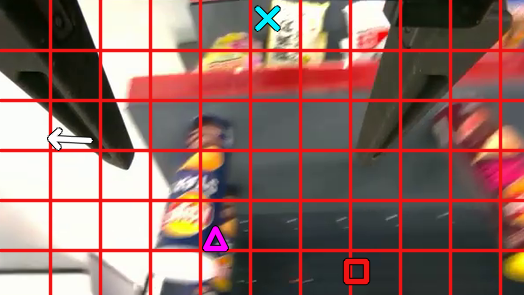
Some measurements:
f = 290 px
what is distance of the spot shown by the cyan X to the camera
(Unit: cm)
73.9
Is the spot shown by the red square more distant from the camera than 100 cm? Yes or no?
No
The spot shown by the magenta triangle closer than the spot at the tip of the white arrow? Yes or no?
Yes
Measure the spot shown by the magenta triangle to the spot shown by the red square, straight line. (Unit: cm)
33.6
